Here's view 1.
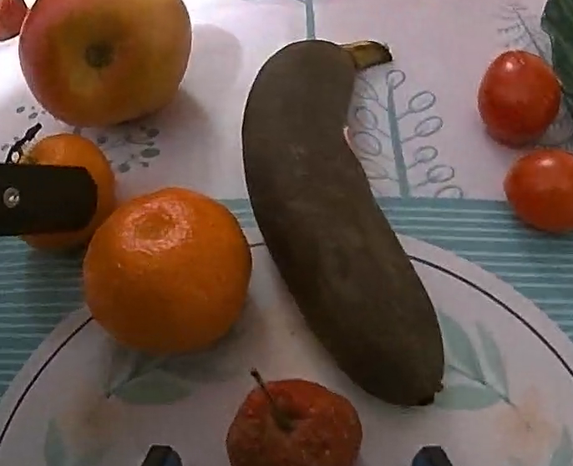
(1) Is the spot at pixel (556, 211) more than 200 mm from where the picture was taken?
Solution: No.
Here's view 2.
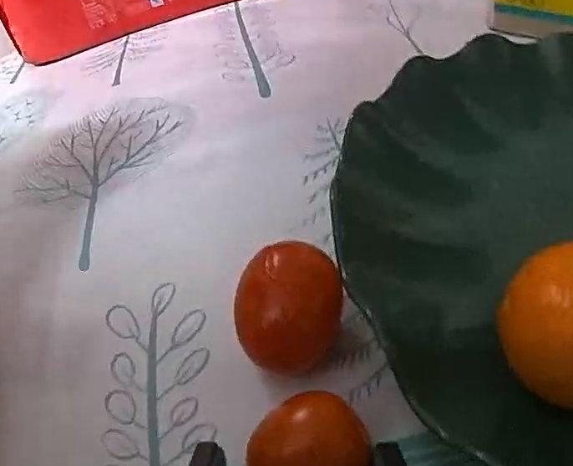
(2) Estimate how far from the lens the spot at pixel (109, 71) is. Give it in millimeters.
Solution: I'd estimate 320 mm.
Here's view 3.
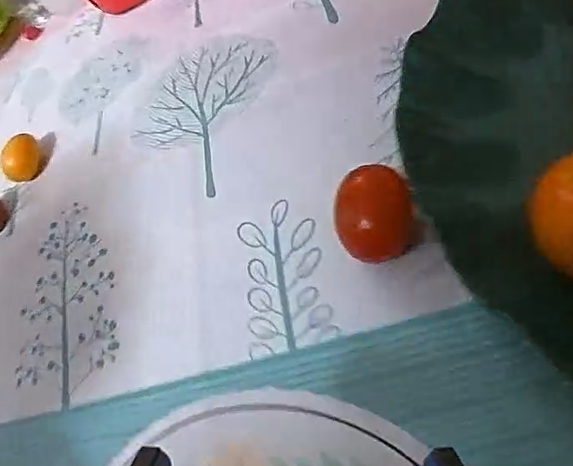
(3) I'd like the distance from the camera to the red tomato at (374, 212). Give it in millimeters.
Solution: Depth: 181 mm.
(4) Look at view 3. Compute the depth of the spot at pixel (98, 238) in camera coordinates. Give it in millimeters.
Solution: 279 mm.
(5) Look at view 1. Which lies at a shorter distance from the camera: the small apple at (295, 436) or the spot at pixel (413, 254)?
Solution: It's the small apple at (295, 436).
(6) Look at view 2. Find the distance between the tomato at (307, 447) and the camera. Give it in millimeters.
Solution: Depth: 108 mm.
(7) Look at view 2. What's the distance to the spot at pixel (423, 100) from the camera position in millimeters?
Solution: The camera is 199 mm from the spot at pixel (423, 100).
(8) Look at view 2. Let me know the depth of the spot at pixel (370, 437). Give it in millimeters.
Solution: About 129 mm from the camera.
